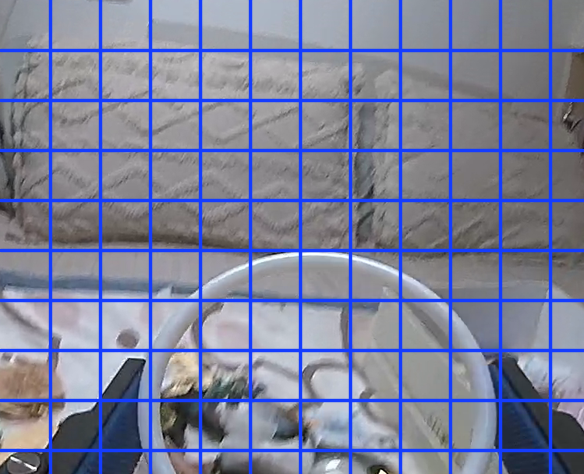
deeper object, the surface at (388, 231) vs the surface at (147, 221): the surface at (388, 231)
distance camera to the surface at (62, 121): 29.3 inches
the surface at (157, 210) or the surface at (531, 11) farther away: the surface at (531, 11)
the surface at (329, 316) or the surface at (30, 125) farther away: the surface at (30, 125)
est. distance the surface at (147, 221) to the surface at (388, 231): 18.4 inches
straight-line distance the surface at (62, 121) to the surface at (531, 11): 56.8 inches
